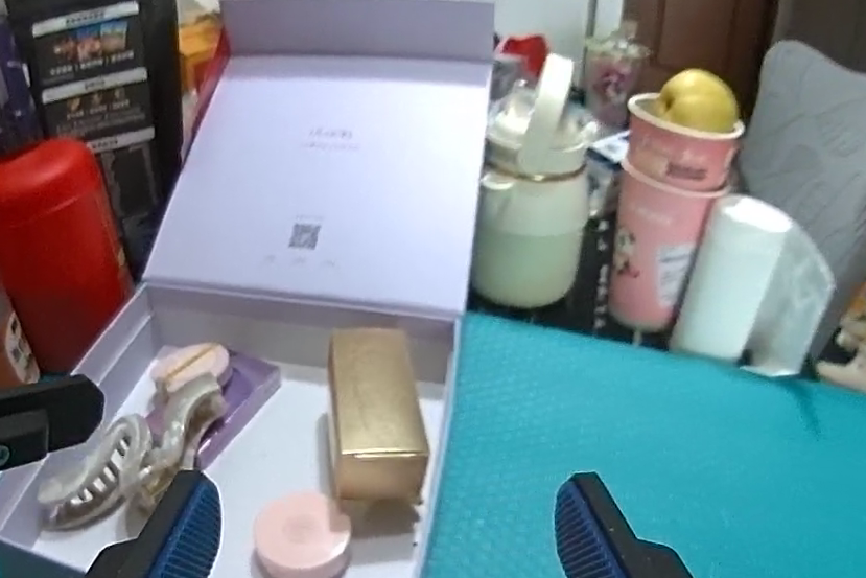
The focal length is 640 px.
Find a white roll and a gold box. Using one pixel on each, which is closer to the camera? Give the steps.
White roll: at (746, 235), depth ≈ 39.1 cm
Gold box: at (380, 447), depth ≈ 30.6 cm
Compare the depths: 30.6 < 39.1
Answer: gold box
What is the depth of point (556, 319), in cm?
50.7
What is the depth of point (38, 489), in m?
0.316
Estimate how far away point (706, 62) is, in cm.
334.1
